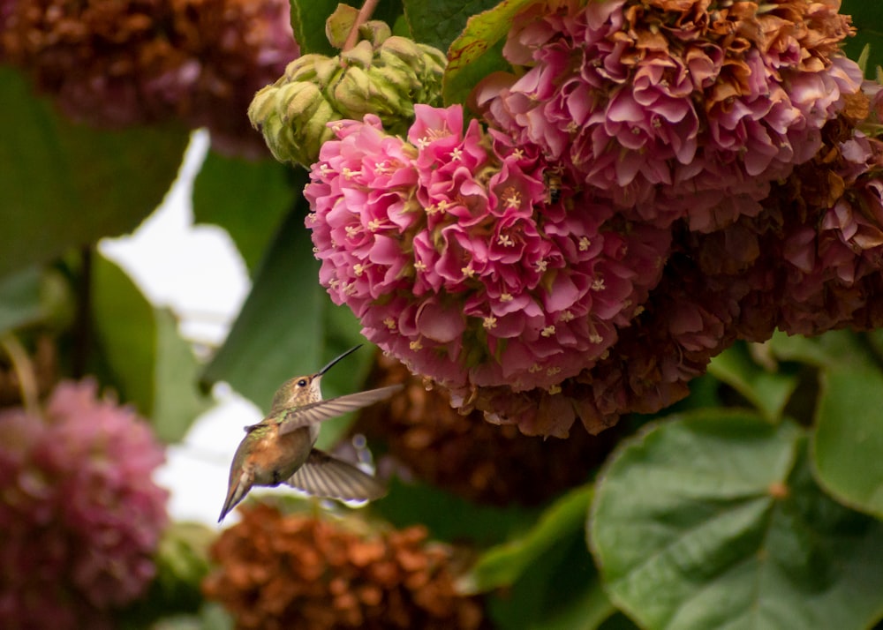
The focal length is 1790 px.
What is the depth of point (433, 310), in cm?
63.9
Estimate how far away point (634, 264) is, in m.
0.646
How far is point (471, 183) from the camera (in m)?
0.629
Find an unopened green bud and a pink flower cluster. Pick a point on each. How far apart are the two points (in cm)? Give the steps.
Unopened green bud: at (347, 91), depth ~ 65.9 cm
Pink flower cluster: at (474, 253), depth ~ 62.8 cm
Offset in the image plane ~ 7.7 cm
Depth offset = 65.9 - 62.8 = 3.1 cm
Distance = sqrt(offset in the image plane**2 + depth offset**2) = sqrt(7.7**2 + 3.1**2) = 8.3 cm
